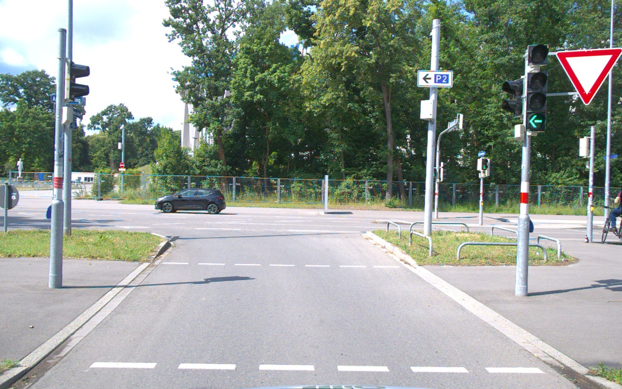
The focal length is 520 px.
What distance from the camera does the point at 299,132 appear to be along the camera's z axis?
41890 mm

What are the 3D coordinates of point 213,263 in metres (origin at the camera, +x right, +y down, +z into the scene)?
(-2.03, 1.36, 10.35)

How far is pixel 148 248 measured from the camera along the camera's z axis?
11338 millimetres

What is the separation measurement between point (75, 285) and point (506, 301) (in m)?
6.14

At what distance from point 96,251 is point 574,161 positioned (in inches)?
1675

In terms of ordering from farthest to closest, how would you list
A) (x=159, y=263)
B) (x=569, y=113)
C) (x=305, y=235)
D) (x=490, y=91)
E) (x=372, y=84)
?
1. (x=569, y=113)
2. (x=490, y=91)
3. (x=372, y=84)
4. (x=305, y=235)
5. (x=159, y=263)

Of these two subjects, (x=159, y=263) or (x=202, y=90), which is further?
(x=202, y=90)

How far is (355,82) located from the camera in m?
42.3

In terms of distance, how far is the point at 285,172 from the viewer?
4565cm

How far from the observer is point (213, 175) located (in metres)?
43.8

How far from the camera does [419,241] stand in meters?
13.5

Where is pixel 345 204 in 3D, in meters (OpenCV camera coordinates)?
(2.33, 0.97, 40.91)

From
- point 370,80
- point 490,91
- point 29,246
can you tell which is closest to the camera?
point 29,246

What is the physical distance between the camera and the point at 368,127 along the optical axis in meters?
43.0

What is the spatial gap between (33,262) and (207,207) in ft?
67.7

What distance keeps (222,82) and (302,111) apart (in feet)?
22.8

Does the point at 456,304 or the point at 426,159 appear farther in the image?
the point at 426,159

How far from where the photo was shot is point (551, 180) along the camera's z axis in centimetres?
4327

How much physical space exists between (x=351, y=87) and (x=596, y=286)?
35.6 meters

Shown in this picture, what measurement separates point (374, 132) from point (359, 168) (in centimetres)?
414

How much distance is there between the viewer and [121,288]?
7.70 m

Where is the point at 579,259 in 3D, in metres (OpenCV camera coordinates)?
(5.78, 1.42, 11.47)

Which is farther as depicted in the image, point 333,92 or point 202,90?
point 202,90
